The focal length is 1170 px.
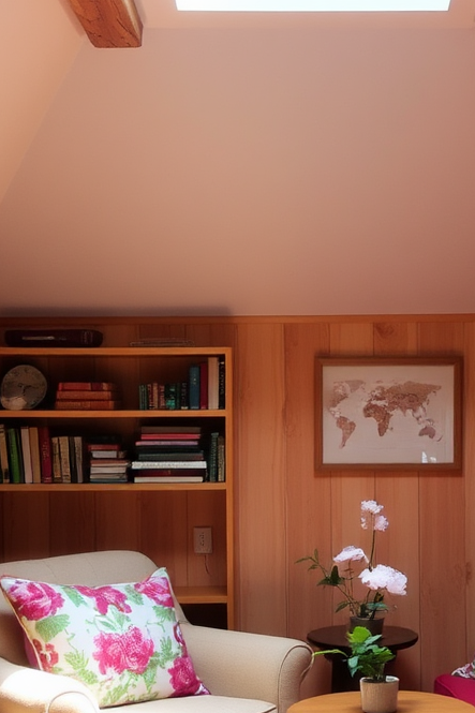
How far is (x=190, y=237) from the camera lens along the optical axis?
429 cm

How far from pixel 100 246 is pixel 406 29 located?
1.39 meters

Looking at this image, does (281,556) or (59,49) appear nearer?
(59,49)

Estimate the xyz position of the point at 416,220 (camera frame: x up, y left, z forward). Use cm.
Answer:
(49, -64, 418)

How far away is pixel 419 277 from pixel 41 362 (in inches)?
58.3

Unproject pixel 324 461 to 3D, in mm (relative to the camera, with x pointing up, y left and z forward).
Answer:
(-408, -337, 4493)

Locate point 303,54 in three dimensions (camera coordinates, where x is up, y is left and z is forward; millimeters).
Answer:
(930, -210, 3685)

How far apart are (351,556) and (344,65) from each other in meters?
1.53

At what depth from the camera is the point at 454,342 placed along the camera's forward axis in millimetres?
4488

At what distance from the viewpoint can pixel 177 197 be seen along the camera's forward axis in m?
4.14

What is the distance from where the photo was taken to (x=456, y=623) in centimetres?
445

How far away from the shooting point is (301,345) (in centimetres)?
452

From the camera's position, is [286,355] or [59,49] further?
[286,355]

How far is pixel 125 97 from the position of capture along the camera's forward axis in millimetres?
3852

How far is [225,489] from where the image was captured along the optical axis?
437cm

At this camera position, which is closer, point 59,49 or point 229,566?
point 59,49

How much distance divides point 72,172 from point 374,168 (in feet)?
3.38

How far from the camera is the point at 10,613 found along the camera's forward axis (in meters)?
3.56

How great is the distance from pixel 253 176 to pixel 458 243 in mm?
798

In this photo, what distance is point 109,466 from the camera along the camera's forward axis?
4340 millimetres

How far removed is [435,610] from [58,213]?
2052mm
